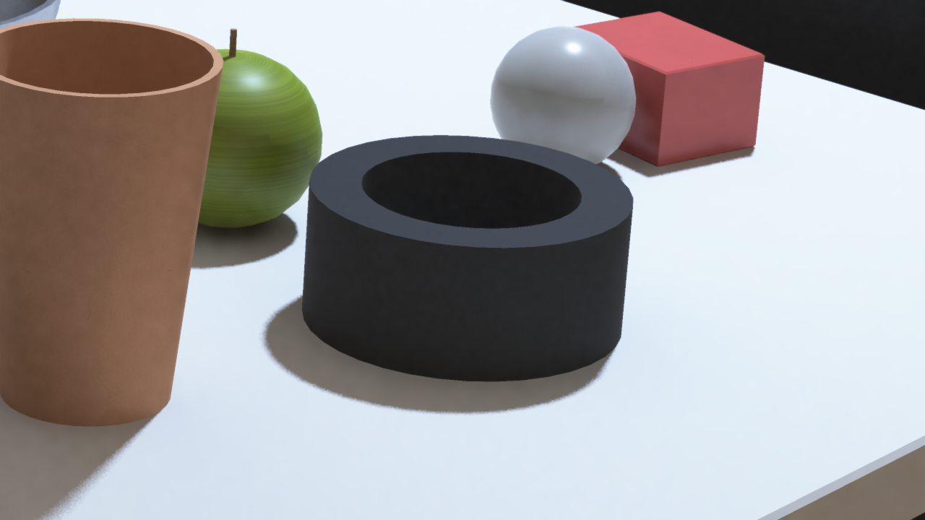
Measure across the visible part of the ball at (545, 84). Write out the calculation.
Physical size ≈ 5.5 cm
Opposite edges: (495, 71), (634, 108)
Apparent size = √((634 − 495)² + (108 − 71)²) = 144 px
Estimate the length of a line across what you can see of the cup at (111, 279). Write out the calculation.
Physical size ≈ 13.2 cm
Opposite edges: (111, 19), (111, 425)
Apparent size = 425 − 19 = 406 px
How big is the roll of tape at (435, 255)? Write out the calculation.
Physical size ≈ 11.0 cm
Opposite edges: (305, 244), (627, 272)
Apparent size = √((627 − 305)² + (272 − 244)²) = 323 px
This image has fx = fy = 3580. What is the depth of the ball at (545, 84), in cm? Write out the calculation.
Distance = focal length × physical size / apparent size = 3580 × 5.5 / 144 = 136.7 cm
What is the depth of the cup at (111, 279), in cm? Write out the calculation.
Distance = focal length × physical size / apparent size = 3580 × 13.2 / 406 = 116.4 cm
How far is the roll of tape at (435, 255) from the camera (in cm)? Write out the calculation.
Distance = focal length × physical size / apparent size = 3580 × 11.0 / 323 = 121.9 cm
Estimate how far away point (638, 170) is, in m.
1.41
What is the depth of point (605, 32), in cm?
143.9
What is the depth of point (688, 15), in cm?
164.1
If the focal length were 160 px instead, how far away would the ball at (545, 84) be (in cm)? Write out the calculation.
Distance = focal length × physical size / apparent size = 160 × 5.5 / 144 = 6.1 cm
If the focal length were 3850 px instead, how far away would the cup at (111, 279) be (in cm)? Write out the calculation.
Distance = focal length × physical size / apparent size = 3850 × 13.2 / 406 = 125.2 cm
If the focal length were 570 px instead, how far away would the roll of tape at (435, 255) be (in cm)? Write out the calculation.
Distance = focal length × physical size / apparent size = 570 × 11.0 / 323 = 19.4 cm
